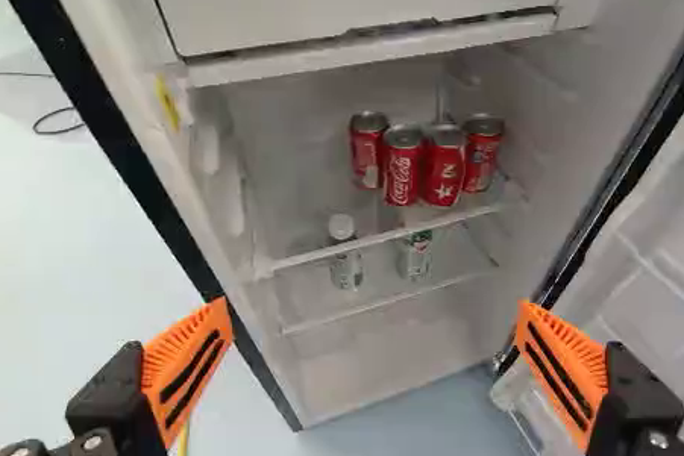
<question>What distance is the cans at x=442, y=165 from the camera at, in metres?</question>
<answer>Looks like 0.47 m.</answer>
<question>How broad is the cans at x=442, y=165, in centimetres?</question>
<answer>Looks like 5 cm.</answer>
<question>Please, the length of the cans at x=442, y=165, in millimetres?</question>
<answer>Probably 108 mm.</answer>
